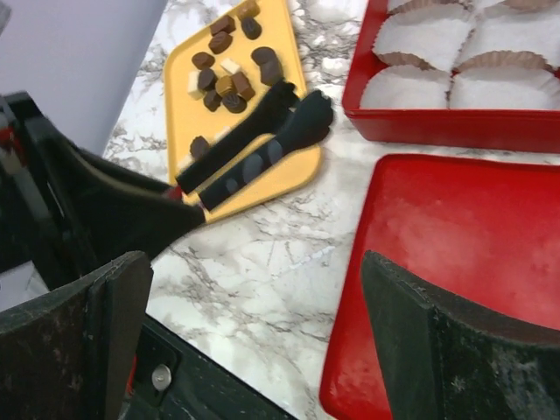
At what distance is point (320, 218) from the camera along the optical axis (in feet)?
1.324

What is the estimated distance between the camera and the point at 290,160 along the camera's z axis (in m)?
0.441

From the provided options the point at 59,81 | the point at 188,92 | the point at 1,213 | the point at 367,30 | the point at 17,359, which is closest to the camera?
the point at 17,359

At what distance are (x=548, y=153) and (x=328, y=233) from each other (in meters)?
0.199

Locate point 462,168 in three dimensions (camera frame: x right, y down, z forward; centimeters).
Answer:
(16.2, -3.7, 34.3)

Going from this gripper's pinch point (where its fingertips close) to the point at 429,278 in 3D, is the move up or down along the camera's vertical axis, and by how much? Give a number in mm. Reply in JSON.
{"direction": "down", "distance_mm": 40}

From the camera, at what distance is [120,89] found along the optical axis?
2.272 feet

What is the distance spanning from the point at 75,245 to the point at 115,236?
2.7 cm

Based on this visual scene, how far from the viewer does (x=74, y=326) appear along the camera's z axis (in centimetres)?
9.1

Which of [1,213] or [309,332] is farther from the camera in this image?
[309,332]

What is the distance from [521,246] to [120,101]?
669mm

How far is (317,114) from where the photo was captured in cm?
27.6

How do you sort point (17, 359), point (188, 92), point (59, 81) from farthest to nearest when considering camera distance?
point (59, 81) → point (188, 92) → point (17, 359)

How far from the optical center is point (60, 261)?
0.618 feet

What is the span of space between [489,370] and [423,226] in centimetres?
29.9

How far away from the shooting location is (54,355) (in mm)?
82

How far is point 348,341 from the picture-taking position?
0.353 m

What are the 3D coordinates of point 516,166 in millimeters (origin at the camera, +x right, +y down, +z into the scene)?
(195, -36, 318)

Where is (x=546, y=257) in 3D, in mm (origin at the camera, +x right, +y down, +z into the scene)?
(204, 37, 295)

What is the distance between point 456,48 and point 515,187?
0.145 metres

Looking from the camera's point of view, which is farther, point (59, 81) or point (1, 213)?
point (59, 81)

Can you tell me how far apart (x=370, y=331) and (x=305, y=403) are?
0.096 meters

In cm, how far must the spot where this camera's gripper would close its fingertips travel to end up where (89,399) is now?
7.2

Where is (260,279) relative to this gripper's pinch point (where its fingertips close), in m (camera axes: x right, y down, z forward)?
(-0.012, 0.058, 0.273)

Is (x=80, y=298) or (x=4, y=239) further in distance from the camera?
(x=4, y=239)

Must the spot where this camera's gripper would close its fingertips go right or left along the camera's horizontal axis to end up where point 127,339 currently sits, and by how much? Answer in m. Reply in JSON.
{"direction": "left", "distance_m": 0.040}

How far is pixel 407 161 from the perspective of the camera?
370 mm
